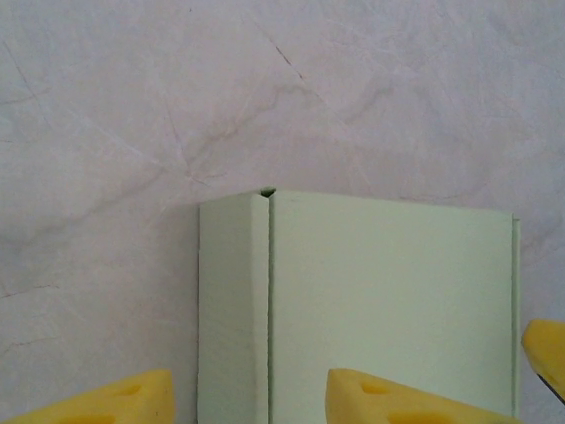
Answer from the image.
### Are the gripper fingertips closer than 10 cm to the pale sage-green thin-card paper box @ (399, 292)? Return a boolean.
True

